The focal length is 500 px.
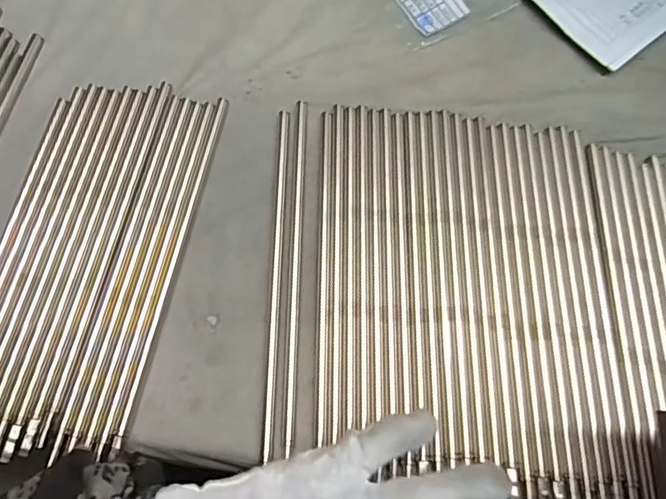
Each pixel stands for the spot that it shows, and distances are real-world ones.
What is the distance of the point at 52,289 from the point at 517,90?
1.075 feet

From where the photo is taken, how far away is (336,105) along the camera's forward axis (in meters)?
0.345

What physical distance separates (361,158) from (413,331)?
117 millimetres

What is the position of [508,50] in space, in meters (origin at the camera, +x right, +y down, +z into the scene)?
(0.126, -0.143, 0.362)

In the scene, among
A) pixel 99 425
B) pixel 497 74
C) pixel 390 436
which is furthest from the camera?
pixel 497 74

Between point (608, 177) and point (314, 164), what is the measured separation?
0.633 ft

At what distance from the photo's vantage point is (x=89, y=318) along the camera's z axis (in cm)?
29.5

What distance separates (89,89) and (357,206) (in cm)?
20.2

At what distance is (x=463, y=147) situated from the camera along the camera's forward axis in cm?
33.6

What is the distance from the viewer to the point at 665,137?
0.340 metres

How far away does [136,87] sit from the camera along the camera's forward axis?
347 mm

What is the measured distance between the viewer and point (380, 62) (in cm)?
36.2

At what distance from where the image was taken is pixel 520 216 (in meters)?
0.320

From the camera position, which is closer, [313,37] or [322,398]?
[322,398]

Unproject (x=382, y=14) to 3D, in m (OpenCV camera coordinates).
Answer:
(0.037, -0.176, 0.377)

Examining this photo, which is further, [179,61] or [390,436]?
[179,61]

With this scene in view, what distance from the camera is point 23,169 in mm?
325

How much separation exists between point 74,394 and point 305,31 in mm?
285

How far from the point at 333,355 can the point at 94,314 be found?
14.2 cm

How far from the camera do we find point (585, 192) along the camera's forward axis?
32.6 cm

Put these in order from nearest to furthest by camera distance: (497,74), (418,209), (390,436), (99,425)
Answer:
(390,436)
(99,425)
(418,209)
(497,74)

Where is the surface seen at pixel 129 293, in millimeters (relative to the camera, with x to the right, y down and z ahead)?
(-121, 26, 299)
